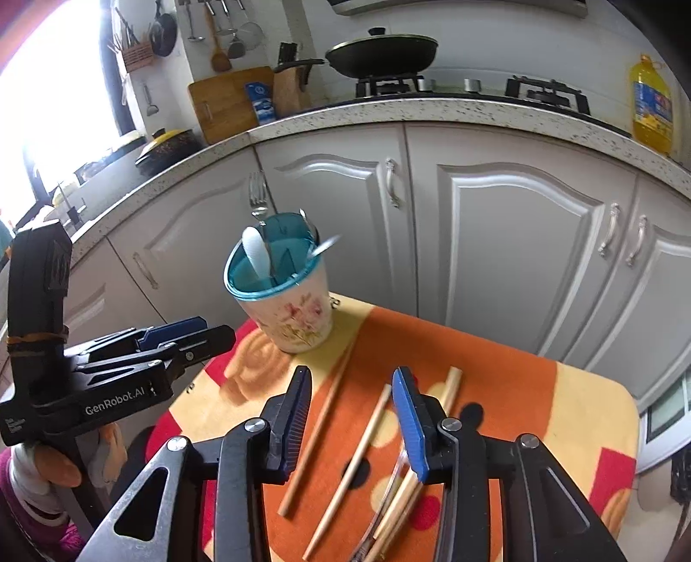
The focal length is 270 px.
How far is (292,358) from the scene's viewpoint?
33.8 centimetres

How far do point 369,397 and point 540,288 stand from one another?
17.55 inches

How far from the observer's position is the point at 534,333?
54.0cm

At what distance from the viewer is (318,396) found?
11.49 inches

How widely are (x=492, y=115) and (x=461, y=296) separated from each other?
42.7cm

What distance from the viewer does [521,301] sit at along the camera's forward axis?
1.669ft

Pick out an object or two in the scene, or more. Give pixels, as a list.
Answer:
- window (56, 87)

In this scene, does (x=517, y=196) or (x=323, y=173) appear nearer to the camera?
(x=517, y=196)

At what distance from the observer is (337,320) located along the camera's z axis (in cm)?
37.0

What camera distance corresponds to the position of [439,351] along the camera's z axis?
0.302 meters

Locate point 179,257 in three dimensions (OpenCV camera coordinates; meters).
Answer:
(-0.424, -0.122, 0.563)

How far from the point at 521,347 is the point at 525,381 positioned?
1.422 feet

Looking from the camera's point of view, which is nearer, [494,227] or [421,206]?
[494,227]

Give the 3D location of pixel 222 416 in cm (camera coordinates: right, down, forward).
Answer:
(-15.9, 13.8, 29.0)

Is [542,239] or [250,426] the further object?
[542,239]

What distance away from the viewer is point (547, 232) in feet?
1.231

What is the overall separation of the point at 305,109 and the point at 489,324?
0.989 meters

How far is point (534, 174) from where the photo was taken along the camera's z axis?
0.324m
